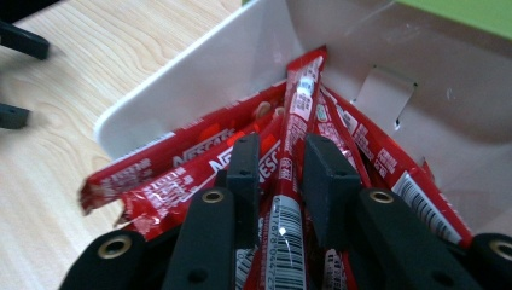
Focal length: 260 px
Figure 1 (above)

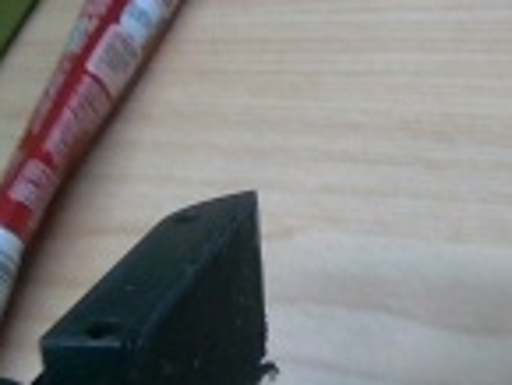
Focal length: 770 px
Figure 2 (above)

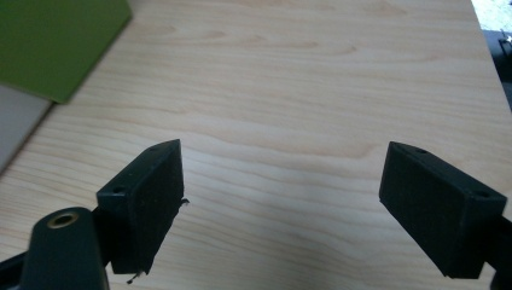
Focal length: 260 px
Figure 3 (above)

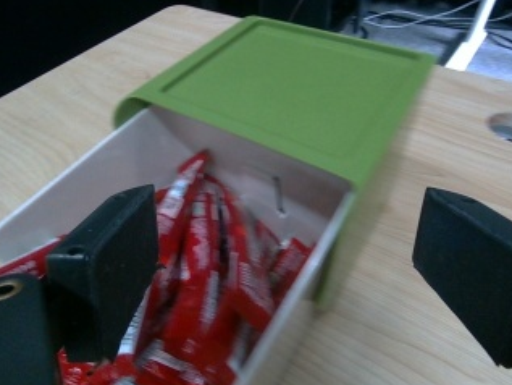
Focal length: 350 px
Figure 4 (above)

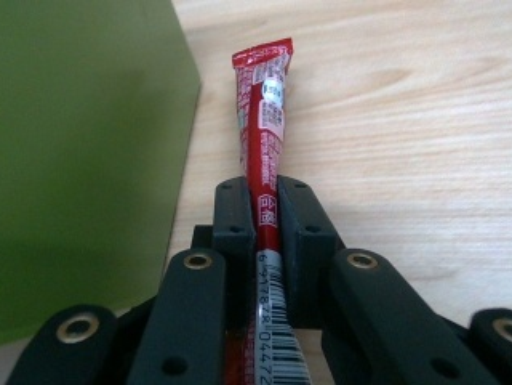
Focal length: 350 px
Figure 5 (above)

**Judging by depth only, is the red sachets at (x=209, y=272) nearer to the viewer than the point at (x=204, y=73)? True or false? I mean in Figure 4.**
True.

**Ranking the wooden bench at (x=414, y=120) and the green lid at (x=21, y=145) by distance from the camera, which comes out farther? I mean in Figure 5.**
The wooden bench.

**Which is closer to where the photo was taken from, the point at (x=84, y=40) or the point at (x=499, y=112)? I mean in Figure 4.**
The point at (x=499, y=112).

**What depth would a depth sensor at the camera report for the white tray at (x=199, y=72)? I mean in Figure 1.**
11.8 centimeters.

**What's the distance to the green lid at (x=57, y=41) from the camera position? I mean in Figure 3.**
18.5 centimeters.

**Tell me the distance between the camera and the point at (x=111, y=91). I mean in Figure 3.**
20.9 centimeters.

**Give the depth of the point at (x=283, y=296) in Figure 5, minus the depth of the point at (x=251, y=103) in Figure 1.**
-6.3 centimeters.

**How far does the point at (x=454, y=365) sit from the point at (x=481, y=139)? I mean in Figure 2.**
5.4 centimeters.

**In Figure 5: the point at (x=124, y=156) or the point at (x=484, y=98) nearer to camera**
The point at (x=124, y=156).

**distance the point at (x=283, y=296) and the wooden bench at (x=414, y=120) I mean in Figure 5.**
10.0 centimeters.

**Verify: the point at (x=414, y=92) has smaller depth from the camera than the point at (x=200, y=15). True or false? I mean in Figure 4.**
True.

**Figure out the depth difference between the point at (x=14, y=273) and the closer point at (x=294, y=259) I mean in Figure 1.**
9.2 centimeters.

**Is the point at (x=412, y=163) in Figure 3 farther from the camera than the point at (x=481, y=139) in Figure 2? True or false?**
False.

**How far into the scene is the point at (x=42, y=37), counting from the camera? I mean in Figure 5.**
7.3 centimeters.

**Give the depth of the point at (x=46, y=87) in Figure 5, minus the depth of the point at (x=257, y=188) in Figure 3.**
-8.8 centimeters.

